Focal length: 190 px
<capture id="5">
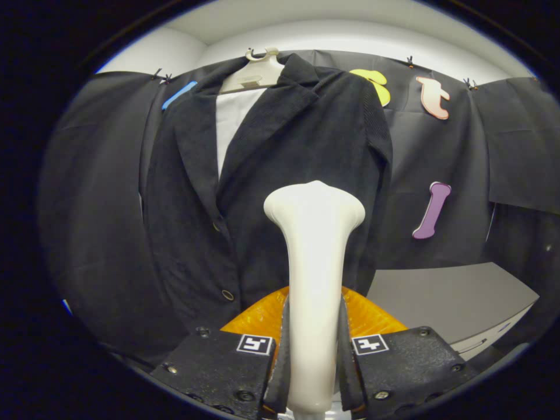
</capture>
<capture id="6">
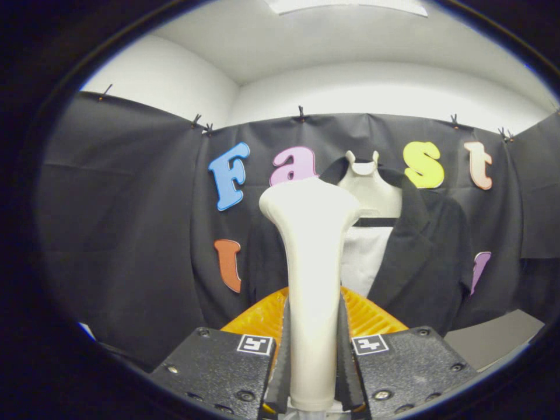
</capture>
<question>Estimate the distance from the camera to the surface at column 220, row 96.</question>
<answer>153.7 cm</answer>
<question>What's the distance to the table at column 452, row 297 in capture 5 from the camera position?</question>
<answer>22.6 cm</answer>
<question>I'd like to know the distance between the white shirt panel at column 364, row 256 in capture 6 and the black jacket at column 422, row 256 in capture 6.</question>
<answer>9.2 cm</answer>
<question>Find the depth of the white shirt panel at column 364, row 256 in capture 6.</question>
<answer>25.7 cm</answer>
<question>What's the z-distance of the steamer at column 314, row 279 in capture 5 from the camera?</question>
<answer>11.2 cm</answer>
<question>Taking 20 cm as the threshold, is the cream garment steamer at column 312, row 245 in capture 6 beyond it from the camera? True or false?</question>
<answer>false</answer>
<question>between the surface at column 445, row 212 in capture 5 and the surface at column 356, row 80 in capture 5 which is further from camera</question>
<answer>the surface at column 445, row 212 in capture 5</answer>
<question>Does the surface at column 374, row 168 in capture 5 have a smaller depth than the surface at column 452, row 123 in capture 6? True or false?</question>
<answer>true</answer>
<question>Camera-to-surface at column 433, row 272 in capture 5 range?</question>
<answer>34.9 cm</answer>
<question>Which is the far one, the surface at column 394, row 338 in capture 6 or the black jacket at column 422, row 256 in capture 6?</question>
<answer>the black jacket at column 422, row 256 in capture 6</answer>
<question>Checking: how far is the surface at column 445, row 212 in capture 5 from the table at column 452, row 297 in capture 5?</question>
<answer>59.1 cm</answer>
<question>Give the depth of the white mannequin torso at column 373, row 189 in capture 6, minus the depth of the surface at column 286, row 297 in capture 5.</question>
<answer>16.5 cm</answer>
